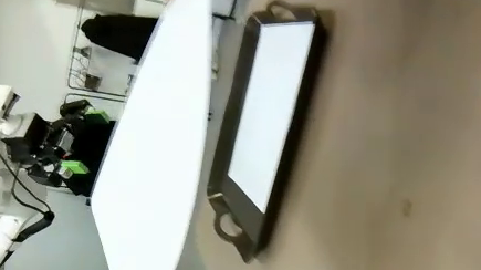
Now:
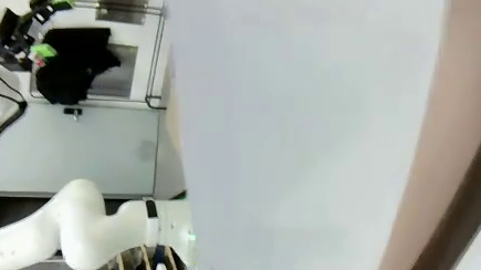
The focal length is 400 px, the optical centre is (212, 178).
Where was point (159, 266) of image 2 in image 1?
out of view
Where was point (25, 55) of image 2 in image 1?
[55, 169]
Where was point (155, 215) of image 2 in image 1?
out of view
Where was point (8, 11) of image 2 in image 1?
[36, 117]
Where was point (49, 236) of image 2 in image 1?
out of view
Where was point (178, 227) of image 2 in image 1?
out of view
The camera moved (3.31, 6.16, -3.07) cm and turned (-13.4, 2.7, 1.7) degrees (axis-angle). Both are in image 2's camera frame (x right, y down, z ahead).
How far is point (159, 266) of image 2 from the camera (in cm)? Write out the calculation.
Same point in image 1: out of view, so can't triangulate
Depth by eye ≈ 137.8 cm
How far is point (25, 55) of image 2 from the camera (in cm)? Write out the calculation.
Same point in image 1: (55, 169)
Lens distortion: too large to triangulate
Depth by eye ≈ 57.3 cm
